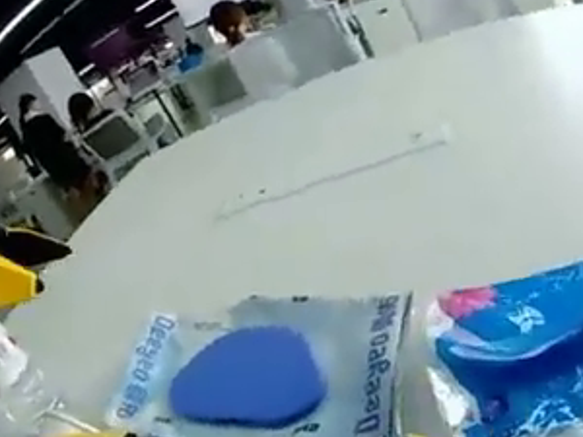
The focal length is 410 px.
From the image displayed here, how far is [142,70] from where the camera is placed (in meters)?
3.484

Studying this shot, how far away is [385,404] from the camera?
0.175 m

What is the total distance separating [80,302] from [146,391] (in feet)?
0.941

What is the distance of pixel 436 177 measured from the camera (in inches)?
14.29

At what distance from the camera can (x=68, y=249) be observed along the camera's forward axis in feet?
0.800

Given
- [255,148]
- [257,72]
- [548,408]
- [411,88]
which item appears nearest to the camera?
[548,408]

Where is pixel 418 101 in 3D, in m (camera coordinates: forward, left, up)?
(0.550, -0.182, 0.168)

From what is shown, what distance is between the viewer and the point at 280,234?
400 millimetres

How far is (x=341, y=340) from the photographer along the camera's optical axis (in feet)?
0.776

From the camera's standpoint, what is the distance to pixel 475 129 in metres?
0.414

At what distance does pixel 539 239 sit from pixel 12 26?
5247mm

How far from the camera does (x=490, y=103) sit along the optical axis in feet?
1.473

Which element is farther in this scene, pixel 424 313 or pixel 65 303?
pixel 65 303

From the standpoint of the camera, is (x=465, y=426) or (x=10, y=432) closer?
(x=465, y=426)

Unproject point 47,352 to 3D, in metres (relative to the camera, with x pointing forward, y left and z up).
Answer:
(0.409, 0.291, -0.156)

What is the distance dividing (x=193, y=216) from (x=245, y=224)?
126mm

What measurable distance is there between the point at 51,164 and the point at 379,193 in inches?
143.54

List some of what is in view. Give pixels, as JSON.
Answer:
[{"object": "clear packet", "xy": [261, 383]}]
